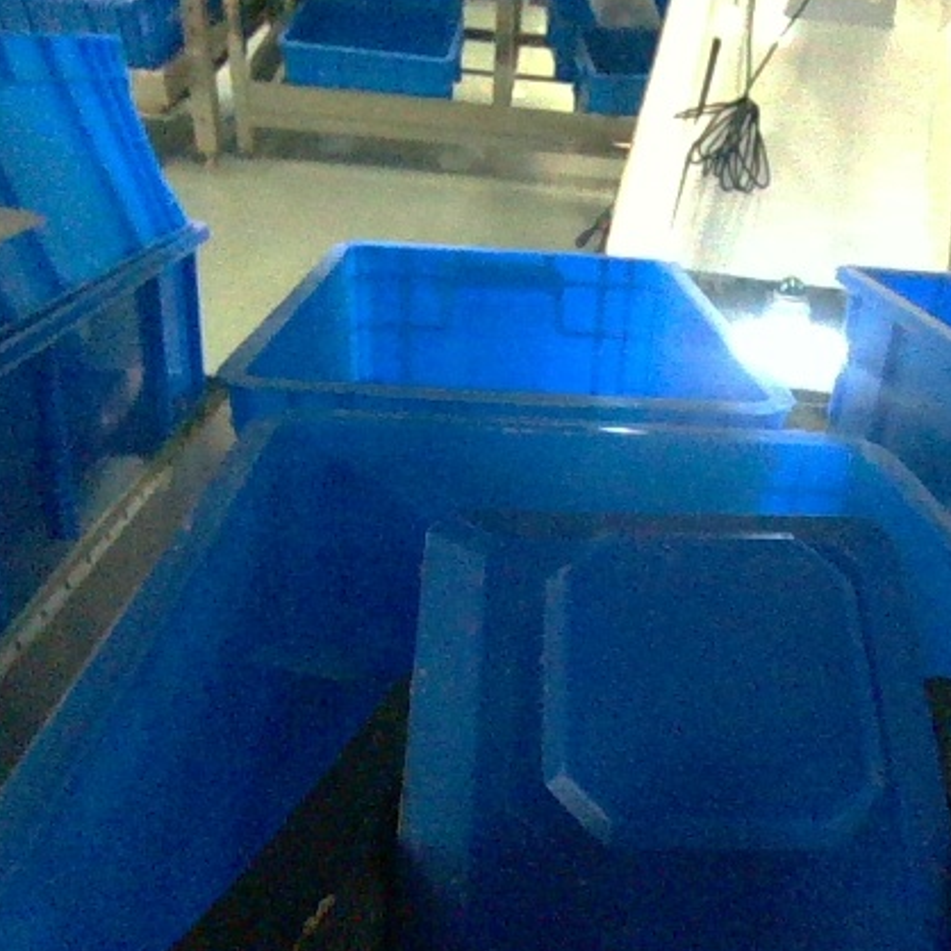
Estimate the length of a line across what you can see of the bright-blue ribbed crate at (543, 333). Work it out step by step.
Physical size ≈ 32.4 cm
Edge pixels: (253, 335), (726, 333)
Apparent size = sqrt((726 - 253)^2 + (335 - 333)^2) = 473 px
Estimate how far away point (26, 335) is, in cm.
53.5
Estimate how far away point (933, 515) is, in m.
0.42
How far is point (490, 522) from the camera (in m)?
0.08
